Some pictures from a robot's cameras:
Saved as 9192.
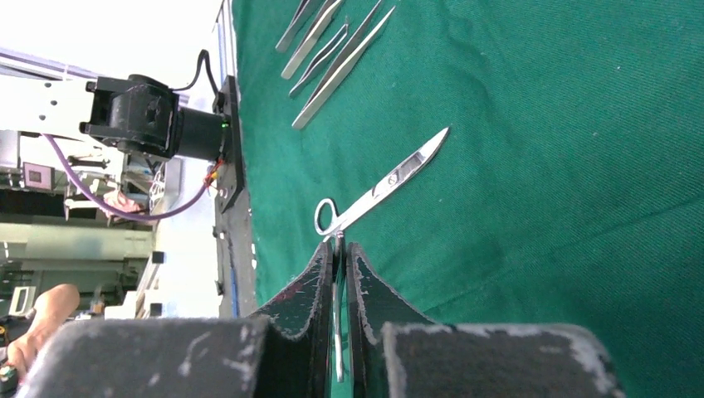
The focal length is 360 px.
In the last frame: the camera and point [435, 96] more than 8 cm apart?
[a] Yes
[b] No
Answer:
a
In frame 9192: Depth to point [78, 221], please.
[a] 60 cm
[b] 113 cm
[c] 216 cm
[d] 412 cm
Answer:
d
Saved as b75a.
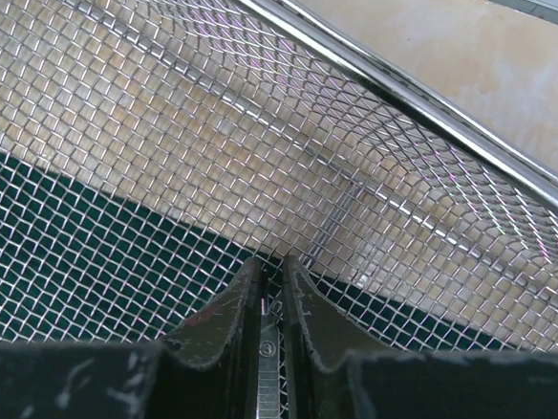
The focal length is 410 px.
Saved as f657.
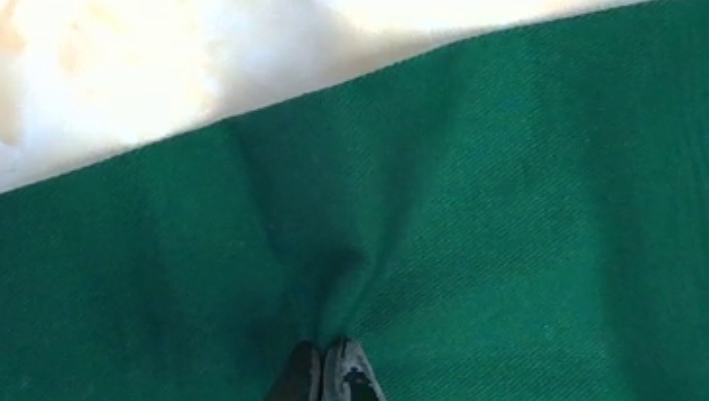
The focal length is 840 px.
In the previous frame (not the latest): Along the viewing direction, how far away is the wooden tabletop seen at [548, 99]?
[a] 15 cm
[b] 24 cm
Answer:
a
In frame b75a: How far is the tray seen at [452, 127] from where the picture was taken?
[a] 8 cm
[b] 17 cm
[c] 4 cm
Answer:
a
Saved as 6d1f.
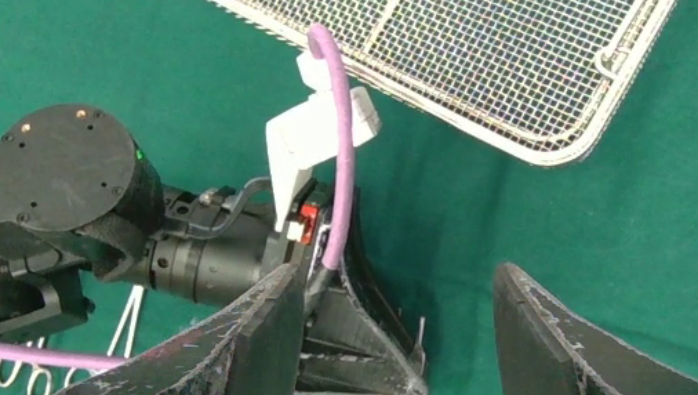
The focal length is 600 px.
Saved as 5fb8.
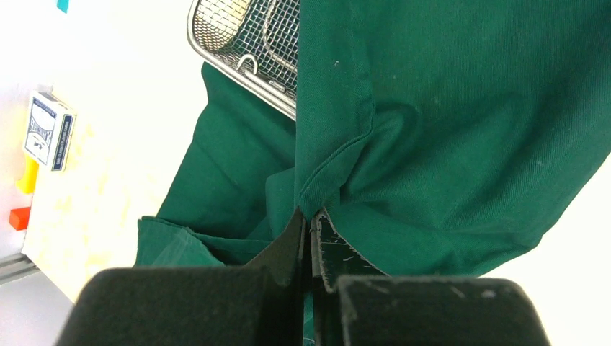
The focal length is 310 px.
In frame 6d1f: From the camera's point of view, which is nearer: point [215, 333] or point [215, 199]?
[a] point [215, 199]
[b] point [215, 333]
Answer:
b
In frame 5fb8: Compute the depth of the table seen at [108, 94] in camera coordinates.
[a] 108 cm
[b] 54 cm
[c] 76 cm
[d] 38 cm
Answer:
d
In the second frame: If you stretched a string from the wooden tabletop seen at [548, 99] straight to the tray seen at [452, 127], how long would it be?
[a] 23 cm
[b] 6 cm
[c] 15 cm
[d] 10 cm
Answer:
d
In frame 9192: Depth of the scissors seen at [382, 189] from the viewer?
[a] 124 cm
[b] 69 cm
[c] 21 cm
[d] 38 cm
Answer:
c
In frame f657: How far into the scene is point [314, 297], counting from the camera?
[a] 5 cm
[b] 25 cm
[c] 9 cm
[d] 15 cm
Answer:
d
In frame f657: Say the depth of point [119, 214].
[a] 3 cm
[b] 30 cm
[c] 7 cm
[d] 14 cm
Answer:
d
